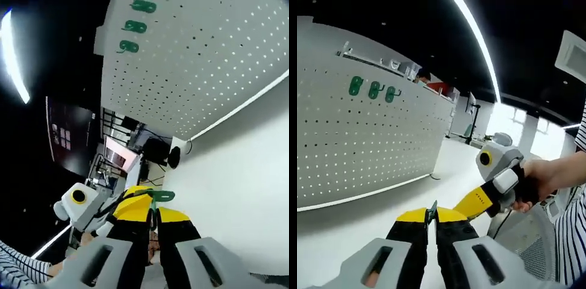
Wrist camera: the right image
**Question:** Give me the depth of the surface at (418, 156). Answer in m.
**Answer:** About 0.50 meters.

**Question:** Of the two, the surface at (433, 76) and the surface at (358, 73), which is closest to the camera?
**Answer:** The surface at (358, 73).

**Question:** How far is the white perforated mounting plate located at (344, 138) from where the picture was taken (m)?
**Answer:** About 0.23 meters.

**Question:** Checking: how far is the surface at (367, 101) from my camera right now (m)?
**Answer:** About 0.25 meters.

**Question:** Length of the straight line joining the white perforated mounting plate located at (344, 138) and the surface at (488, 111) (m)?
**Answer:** About 5.61 meters.

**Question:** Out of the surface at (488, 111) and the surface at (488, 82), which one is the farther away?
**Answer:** The surface at (488, 111).

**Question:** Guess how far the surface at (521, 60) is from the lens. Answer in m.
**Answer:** About 1.96 meters.

